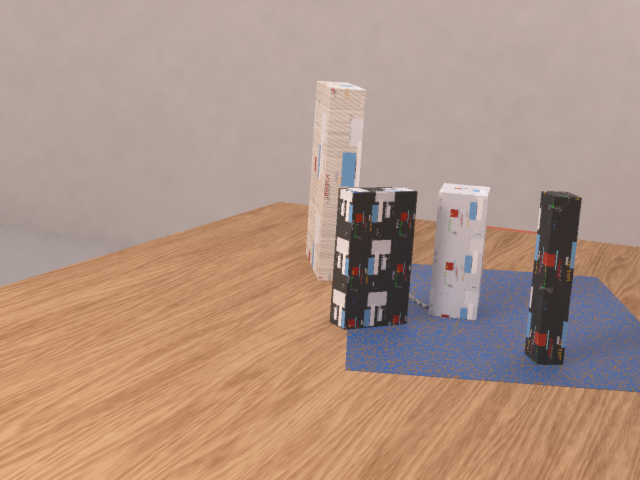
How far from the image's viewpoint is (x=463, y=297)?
1.456 meters

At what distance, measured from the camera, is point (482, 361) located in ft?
4.179

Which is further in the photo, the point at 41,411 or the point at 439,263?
the point at 439,263

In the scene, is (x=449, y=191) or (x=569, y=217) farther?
(x=449, y=191)

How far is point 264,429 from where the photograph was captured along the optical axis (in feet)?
3.326

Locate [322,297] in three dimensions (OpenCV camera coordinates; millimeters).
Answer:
(4, 82, 1535)

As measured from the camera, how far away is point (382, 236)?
137.1 centimetres

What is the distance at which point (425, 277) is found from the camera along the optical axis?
1.704 metres

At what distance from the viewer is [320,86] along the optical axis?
1713mm

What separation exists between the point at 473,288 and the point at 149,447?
0.625 metres

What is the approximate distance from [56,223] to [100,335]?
4947 mm

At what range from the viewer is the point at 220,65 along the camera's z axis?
5415mm

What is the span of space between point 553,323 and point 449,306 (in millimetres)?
219

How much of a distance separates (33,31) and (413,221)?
16.413ft

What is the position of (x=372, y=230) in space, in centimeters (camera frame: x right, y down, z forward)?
(6.6, -1.2, 136.1)

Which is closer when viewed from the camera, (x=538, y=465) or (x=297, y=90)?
(x=538, y=465)

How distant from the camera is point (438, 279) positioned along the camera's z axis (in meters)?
1.458

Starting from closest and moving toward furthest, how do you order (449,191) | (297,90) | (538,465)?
(538,465) → (449,191) → (297,90)

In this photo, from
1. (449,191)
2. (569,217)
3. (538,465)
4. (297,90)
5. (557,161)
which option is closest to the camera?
(538,465)

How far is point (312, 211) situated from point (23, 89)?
4.674 meters

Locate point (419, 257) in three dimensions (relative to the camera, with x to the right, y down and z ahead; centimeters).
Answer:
(17.2, 3.0, 186.3)

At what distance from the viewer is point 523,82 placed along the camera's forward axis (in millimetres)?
4698

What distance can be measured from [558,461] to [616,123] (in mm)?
3762
